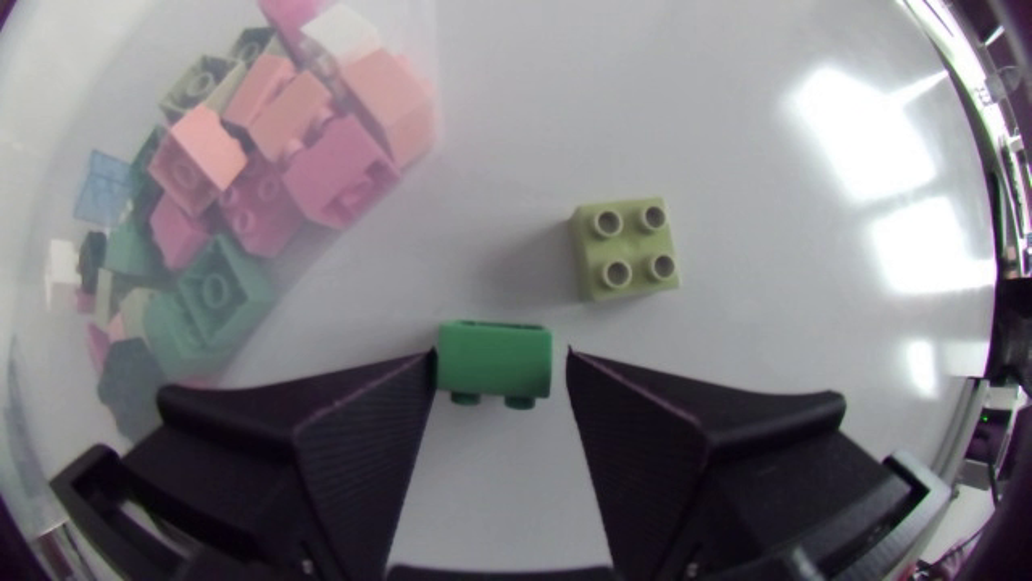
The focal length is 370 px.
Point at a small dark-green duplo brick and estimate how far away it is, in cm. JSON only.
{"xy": [495, 359], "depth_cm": 9.6}
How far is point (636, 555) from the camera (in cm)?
5.3
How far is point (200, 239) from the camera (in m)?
0.106
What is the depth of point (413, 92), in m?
0.105
